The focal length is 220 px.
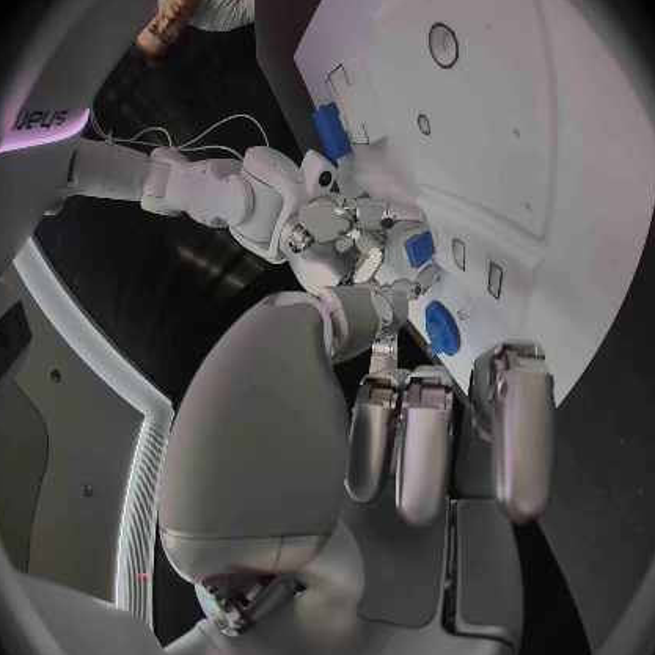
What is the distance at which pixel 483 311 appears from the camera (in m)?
0.16

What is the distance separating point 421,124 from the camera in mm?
118

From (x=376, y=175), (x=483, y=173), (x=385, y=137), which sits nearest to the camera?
(x=483, y=173)

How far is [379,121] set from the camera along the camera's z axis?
16.6 cm

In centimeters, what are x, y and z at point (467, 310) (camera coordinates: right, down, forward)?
(12.6, -1.5, 17.0)

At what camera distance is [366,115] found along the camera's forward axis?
0.16m

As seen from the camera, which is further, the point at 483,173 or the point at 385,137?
the point at 385,137

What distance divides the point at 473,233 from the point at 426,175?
0.172 feet

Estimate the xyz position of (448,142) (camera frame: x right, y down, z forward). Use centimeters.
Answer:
(7.5, -9.6, 10.6)

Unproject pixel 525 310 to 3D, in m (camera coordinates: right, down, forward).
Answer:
(0.134, -0.012, 0.108)

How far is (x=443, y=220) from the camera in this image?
0.502 feet

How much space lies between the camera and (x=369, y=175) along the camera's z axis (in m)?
0.24

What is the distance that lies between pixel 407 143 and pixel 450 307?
0.467 ft

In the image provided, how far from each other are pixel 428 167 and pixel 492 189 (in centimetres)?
5.9

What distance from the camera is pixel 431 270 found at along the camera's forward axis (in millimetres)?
201

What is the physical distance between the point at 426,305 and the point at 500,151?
0.694ft

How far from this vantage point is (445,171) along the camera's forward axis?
0.403 feet

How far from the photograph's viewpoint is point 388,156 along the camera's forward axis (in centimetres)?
19.0

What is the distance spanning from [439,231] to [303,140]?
42.0 centimetres

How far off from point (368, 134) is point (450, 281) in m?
0.14

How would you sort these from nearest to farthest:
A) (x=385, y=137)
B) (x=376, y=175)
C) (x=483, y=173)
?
1. (x=483, y=173)
2. (x=385, y=137)
3. (x=376, y=175)
